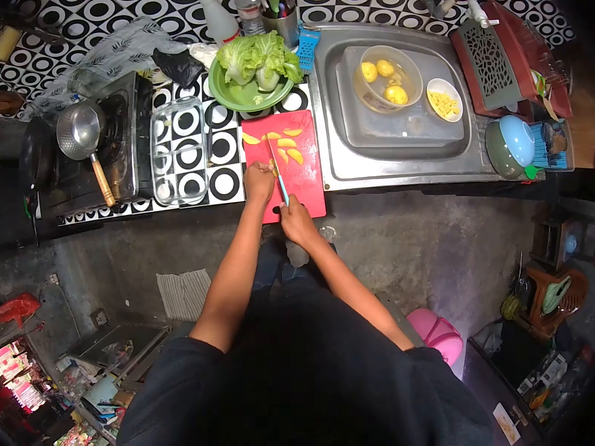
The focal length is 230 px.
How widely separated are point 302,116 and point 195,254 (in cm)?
131.5

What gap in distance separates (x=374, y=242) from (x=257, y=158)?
1108 mm

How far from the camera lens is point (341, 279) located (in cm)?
40.8

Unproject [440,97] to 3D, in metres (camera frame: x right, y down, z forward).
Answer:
(0.393, -0.326, 0.454)

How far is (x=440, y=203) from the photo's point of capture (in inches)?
54.78

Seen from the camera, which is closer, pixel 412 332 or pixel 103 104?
pixel 103 104

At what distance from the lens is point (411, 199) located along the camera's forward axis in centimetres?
136.3

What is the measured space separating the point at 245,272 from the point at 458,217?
1.645 meters

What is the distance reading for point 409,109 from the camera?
1.632ft

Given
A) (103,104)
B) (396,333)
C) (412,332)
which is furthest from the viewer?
(412,332)

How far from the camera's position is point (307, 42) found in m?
0.479

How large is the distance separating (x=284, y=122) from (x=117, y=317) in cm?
228.4

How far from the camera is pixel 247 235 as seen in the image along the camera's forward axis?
0.418 metres

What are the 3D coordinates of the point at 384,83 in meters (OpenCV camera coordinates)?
(0.227, -0.347, 0.469)

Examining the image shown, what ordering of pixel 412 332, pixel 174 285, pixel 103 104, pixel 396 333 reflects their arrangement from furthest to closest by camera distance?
pixel 174 285, pixel 412 332, pixel 103 104, pixel 396 333

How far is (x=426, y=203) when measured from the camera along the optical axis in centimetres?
140.2

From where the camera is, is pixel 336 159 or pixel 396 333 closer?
pixel 396 333

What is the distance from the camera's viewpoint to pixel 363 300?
1.248ft

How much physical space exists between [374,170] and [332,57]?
35.6cm

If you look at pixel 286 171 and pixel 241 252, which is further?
pixel 286 171

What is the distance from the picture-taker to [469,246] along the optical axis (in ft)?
4.723

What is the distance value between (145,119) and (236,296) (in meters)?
0.577

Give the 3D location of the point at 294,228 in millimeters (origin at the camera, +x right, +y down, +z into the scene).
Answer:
(-6, 12, 465)
